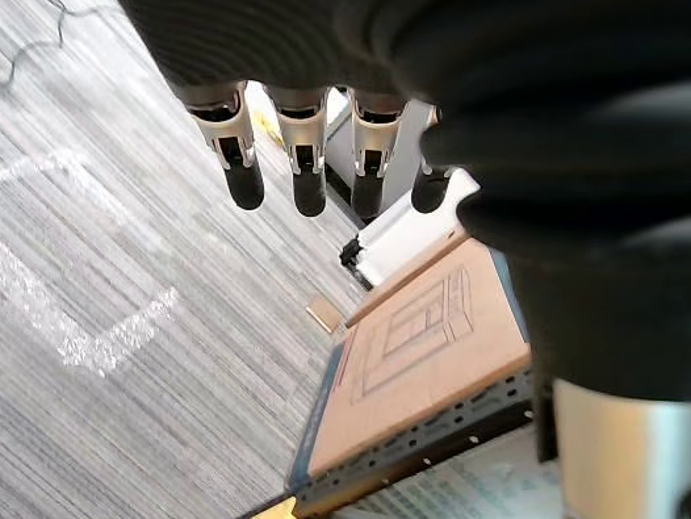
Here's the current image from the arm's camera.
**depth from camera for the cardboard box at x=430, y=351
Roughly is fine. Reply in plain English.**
Depth: 70 cm.

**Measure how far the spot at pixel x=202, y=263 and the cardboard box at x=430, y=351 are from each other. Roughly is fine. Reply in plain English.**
They're about 57 cm apart.

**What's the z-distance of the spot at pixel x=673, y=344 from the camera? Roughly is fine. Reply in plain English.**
5 cm or so.

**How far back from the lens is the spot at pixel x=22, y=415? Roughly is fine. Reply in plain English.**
Maybe 53 cm.

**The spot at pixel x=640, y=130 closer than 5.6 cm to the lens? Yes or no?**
Yes

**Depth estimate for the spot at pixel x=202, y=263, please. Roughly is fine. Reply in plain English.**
About 96 cm.

